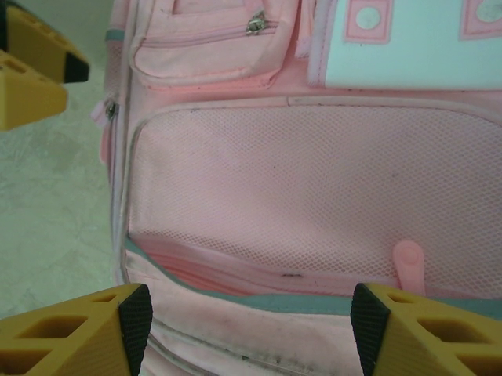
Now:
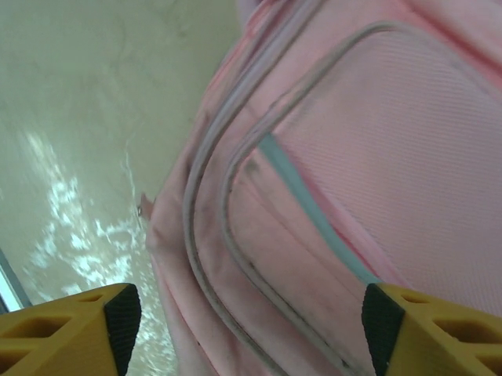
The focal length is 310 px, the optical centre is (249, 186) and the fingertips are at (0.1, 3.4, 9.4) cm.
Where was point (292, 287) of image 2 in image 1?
[193, 322]
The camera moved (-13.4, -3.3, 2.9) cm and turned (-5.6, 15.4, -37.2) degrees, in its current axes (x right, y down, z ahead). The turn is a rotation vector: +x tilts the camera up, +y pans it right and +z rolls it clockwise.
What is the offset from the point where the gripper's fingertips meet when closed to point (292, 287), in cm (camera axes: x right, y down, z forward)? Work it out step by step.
Same point in image 1: (193, 322)
Lens distortion: small
Corrected for the turn = (193, 322) rotated by (5.6, -15.4, 37.2) degrees = (38, 209)
Disparity in x = 38 - 292 = -254 px
Pixels from centre = 38 - 249 = -211 px
Depth = (focal length * move right - pixels from centre * move ahead) / disparity = (310 * (-13.4) - (-211) * 2.9) / (-254) = (-4154 - (-611.9)) / (-254) = -3542.1 / (-254) = 13.9 cm
Right of the camera = (x - centre x) * depth / focal length = (292 - 249) * 13.9 / 310 = 1.9 cm
Down from the camera = (y - centre y) * depth / focal length = (287 - 186) * 13.9 / 310 = 4.5 cm
Offset = (right, down, depth) - fingertips = (1.9, 4.5, 13.9) - (0.1, 3.4, 9.4) = (1.8, 1.1, 4.5) cm
If I closed now, would that point be between the fingertips? no
